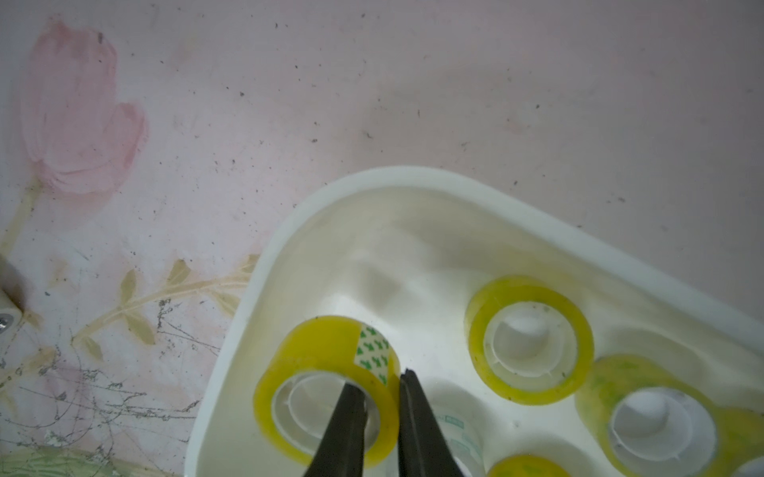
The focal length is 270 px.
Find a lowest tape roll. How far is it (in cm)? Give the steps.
Position in the image: (332, 351)
Endpoints: (255, 388), (398, 392)
Apparent size = sqrt((398 - 255)**2 + (392 - 388)**2) = 143 px
Real size ~ 4.2 cm
Distance = focal length * real size / apparent size = 270 * 4.2 / 143 = 7.9 cm
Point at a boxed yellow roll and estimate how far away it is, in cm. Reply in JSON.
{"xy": [648, 418], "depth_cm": 12.1}
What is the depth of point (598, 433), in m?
0.112
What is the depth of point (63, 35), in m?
0.180
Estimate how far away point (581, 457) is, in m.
0.129
